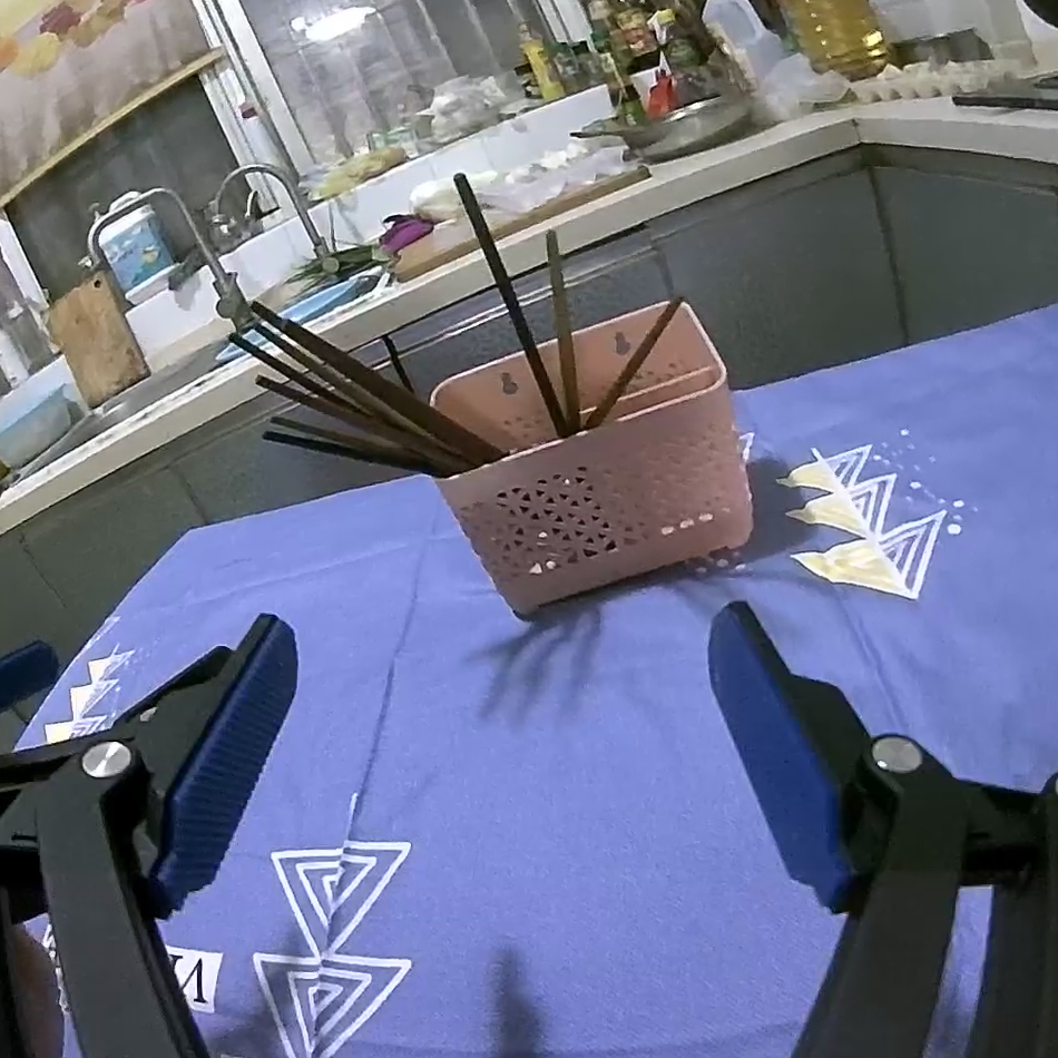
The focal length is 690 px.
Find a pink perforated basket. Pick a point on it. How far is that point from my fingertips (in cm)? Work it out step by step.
Where the fingertips would meet: pixel (507, 637), depth ~ 12.9 cm
Pink perforated basket: pixel (642, 492), depth ~ 35.0 cm
Ahead = object depth - fingertip depth = 35.0 - 12.9 = 22.1 cm
Right of the fingertips ~ 7.2 cm
Down from the fingertips ~ -1.4 cm
Distance = sqrt(ahead**2 + right**2 + down**2) = sqrt(22.1**2 + 7.2**2 + (-1.4)**2) = 23.3 cm
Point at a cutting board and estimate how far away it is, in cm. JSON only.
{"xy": [91, 332], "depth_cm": 127.4}
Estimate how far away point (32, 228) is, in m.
1.262
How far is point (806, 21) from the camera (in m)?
0.905
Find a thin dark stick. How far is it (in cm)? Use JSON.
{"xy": [511, 301], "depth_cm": 27.8}
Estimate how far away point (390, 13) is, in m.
1.315
